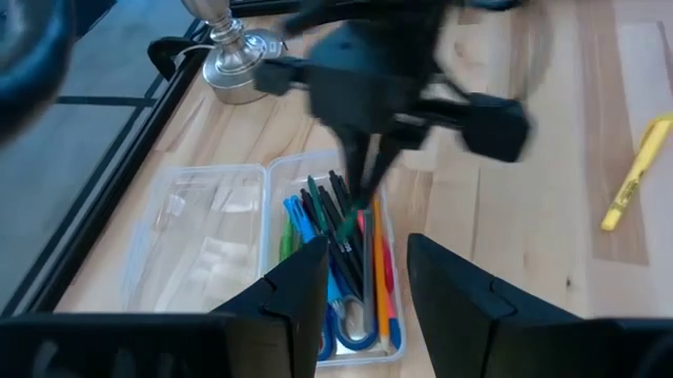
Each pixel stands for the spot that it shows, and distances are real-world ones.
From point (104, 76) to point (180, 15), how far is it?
700 millimetres

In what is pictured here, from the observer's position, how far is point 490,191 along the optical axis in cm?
33.3

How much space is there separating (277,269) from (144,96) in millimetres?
2369

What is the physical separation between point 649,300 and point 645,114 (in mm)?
188

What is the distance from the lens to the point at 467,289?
69 mm

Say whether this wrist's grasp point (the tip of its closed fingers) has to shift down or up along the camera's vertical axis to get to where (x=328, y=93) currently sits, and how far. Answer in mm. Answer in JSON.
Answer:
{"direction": "up", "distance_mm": 71}

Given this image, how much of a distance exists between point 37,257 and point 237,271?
181.1 centimetres

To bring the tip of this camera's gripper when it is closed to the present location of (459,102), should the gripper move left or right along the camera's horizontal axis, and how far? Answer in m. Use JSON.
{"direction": "right", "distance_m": 0.064}

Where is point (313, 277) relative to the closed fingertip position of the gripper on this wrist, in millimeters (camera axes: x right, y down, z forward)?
(-16, 0, -32)

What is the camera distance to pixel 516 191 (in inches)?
12.84

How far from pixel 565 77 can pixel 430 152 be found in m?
0.18

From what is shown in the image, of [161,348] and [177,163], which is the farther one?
[177,163]

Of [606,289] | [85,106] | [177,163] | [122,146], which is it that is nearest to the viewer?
[606,289]

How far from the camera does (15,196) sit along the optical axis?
1852 millimetres

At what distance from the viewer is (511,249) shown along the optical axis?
11.87 inches

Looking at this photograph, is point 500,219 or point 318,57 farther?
point 500,219

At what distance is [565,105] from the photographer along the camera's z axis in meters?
0.36

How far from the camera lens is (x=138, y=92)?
82.23 inches

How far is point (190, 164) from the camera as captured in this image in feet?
1.51

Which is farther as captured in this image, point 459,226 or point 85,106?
point 85,106

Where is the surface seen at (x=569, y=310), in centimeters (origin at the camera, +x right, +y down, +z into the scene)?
(18.3, 9.4, 26.7)

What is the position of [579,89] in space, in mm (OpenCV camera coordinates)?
(261, -112, 365)

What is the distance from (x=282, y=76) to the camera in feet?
0.76

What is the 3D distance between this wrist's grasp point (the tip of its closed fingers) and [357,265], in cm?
20.7

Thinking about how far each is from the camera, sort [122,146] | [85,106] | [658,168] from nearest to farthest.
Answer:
[658,168] < [122,146] < [85,106]

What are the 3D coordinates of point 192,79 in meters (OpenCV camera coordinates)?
(-0.242, -0.188, 0.561)

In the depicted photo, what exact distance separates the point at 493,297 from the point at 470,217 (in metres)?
0.28
